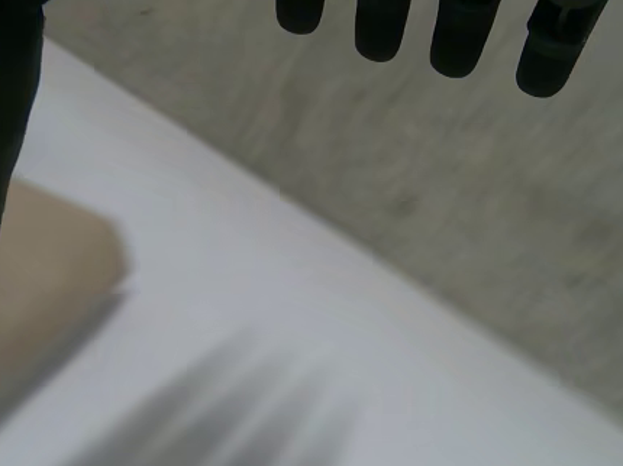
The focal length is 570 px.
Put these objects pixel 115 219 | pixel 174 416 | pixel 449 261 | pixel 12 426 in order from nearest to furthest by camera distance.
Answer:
pixel 12 426 → pixel 174 416 → pixel 115 219 → pixel 449 261

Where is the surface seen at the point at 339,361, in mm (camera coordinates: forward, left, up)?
(409, -20, -93)

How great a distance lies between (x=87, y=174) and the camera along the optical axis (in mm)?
458

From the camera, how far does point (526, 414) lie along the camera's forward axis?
51.1cm

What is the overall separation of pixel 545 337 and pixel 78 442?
1.837 ft

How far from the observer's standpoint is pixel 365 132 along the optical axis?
685 mm

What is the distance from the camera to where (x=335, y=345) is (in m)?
0.429

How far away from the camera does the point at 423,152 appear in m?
0.667

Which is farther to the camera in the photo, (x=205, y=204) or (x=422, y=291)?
(x=422, y=291)

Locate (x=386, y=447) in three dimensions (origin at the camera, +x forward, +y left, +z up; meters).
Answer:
(0.345, -0.046, -0.131)

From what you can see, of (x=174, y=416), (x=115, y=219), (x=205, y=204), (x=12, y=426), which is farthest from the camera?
(x=205, y=204)

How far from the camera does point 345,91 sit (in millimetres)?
684

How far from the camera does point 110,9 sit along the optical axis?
76.5 centimetres

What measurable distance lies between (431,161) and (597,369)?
0.296 meters

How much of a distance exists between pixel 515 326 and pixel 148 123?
1.611ft

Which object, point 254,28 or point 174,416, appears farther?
point 254,28

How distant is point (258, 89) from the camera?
2.354 ft

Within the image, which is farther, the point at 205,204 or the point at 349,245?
the point at 349,245

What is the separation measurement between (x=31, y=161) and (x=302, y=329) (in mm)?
242

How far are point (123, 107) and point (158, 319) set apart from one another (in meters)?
0.430

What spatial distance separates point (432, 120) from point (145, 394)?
488 mm

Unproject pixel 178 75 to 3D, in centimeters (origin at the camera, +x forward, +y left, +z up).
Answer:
(74.9, 17.4, 20.5)

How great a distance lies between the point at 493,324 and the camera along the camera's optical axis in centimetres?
67.1
